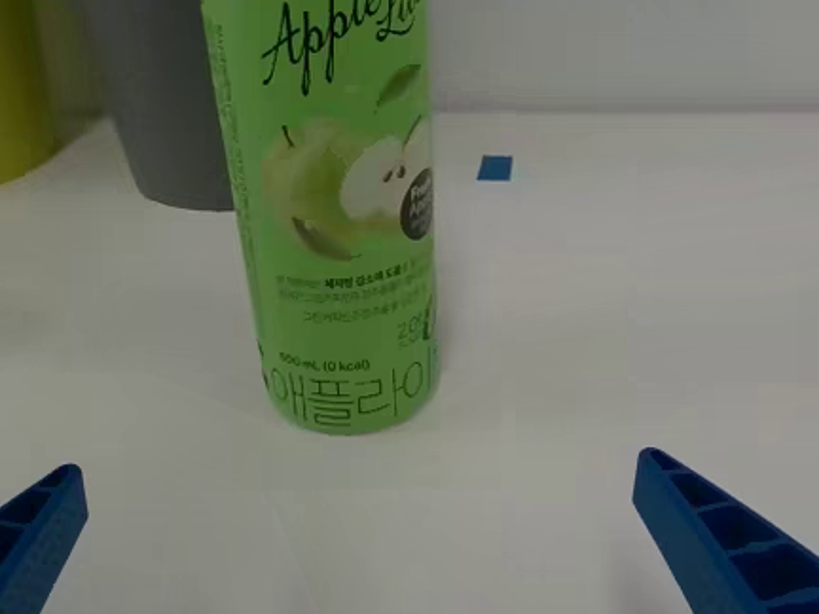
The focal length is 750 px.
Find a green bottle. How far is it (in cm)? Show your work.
Position in the image: (321, 91)
Edges: (210, 71), (427, 50)
Size in the image = √((427 - 210)² + (71 - 50)²) = 218 px
Actual size ≈ 6.0 cm
Distance from the camera = focal length × actual size / size in the image = 750 × 6.0 / 218 = 20.6 cm
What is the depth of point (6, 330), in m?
0.324
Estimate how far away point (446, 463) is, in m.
0.236
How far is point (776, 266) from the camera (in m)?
0.325
